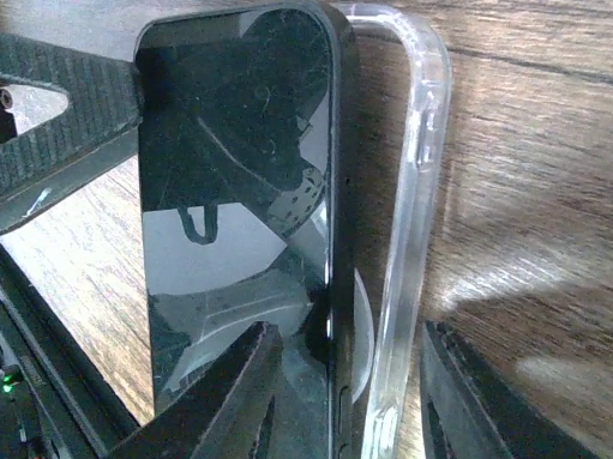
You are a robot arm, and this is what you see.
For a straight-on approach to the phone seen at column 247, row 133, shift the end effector two centimetres left and four centimetres up.
